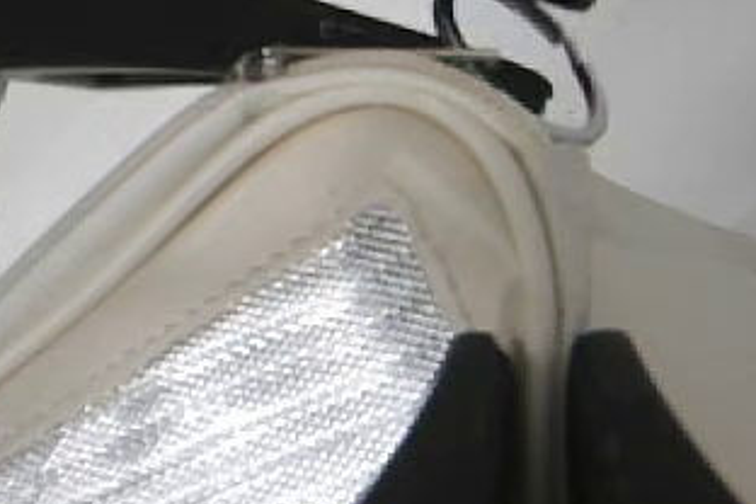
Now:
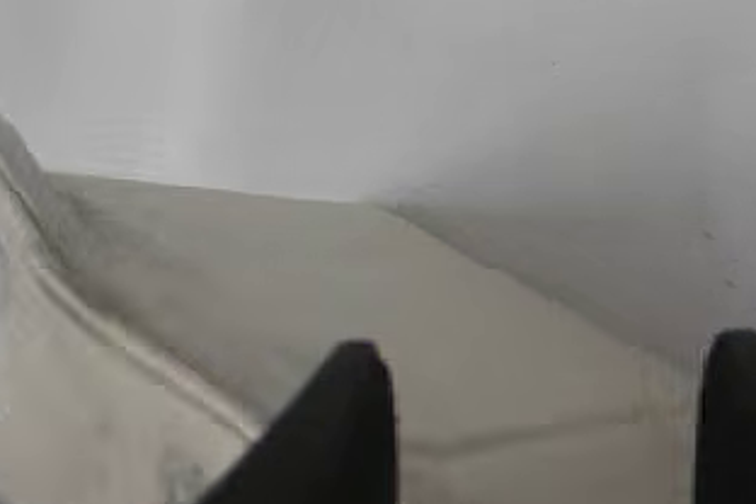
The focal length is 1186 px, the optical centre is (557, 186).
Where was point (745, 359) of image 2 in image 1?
on the gripper
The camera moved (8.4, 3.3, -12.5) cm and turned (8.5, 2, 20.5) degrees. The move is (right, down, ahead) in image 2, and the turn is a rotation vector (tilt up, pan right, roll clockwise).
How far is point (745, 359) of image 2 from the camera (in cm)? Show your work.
In image 1: it moves with the camera, so can't triangulate
Estimated depth ≈ 10.9 cm
